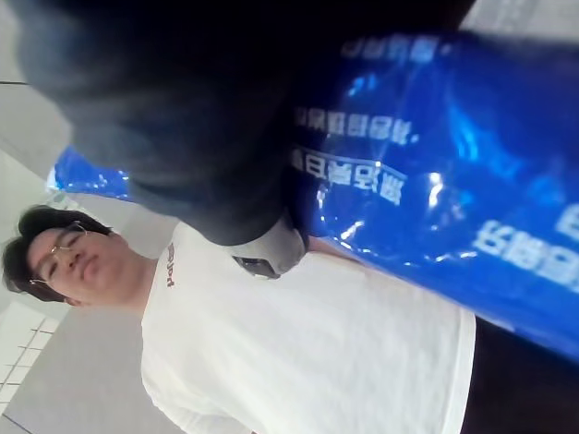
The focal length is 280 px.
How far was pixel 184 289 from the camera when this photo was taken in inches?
19.27

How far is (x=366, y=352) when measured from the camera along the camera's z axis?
1.197ft

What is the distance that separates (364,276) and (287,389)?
0.633 feet

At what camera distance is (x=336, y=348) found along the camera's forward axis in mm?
377

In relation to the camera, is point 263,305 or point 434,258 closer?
point 434,258

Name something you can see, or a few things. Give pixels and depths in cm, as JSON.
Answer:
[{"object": "tube", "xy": [457, 178], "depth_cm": 5.4}]

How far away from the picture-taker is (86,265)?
49.2 centimetres

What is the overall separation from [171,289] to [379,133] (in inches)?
20.77

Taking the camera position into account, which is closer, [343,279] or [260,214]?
[260,214]

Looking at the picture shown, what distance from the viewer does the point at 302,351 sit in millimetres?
389

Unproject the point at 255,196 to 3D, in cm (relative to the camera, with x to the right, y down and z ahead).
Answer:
(-0.8, -0.5, 6.7)

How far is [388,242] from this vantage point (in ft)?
0.220

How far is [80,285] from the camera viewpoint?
1.598 feet

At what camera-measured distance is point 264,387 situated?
399 millimetres

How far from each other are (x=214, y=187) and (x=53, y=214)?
637 mm

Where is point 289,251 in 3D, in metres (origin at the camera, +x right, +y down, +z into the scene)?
(0.000, 0.011, 0.086)

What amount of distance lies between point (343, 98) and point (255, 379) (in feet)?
1.441

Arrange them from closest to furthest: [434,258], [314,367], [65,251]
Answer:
1. [434,258]
2. [314,367]
3. [65,251]
